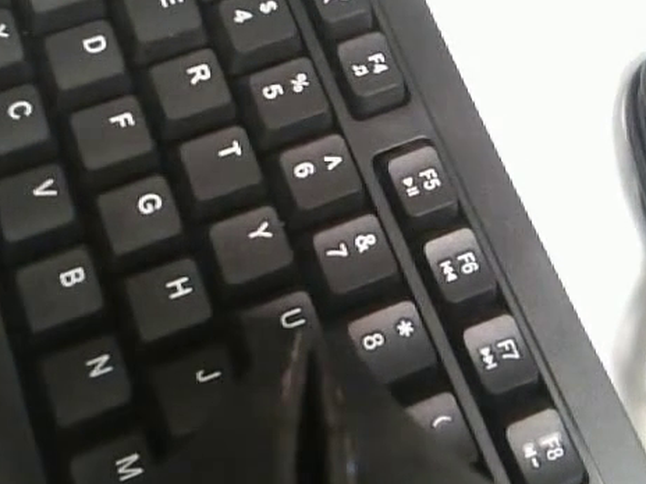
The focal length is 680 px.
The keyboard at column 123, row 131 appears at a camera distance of 5.6in.
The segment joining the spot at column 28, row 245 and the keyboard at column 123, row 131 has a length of 1.2in.
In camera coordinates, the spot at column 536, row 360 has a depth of 5.5in.
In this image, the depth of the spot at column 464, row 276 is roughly 5.5in.
